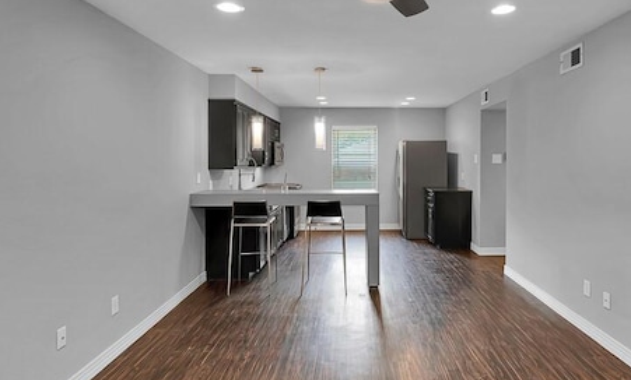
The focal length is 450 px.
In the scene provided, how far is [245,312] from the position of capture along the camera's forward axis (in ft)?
13.6

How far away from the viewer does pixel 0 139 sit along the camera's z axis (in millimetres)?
2288

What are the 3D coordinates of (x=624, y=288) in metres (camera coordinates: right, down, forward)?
(2.12, 0.68, 2.92)

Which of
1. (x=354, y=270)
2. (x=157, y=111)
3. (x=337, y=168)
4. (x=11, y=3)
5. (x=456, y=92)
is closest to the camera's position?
(x=11, y=3)

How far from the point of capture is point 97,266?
3087 millimetres

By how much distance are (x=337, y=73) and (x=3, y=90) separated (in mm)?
3536

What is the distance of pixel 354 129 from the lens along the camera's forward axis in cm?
893

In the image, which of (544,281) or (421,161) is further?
(421,161)

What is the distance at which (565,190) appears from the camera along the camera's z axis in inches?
148

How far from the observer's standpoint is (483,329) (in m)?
3.56

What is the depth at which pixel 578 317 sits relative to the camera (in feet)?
11.6

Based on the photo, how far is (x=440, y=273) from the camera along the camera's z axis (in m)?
5.40

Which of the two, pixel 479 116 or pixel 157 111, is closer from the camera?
pixel 157 111

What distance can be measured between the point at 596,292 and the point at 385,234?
5172mm

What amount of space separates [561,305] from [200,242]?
366 centimetres

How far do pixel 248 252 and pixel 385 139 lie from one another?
449 cm

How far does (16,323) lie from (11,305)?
0.33ft

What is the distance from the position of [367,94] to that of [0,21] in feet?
17.0

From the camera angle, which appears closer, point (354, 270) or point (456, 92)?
point (354, 270)

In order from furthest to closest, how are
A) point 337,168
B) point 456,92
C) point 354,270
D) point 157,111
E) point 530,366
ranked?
point 337,168
point 456,92
point 354,270
point 157,111
point 530,366

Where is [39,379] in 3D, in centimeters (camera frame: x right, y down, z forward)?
(-144, 100, 253)

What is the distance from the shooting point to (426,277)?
5220 mm

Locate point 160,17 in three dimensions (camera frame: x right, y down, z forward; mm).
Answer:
(-1070, -1204, 3292)
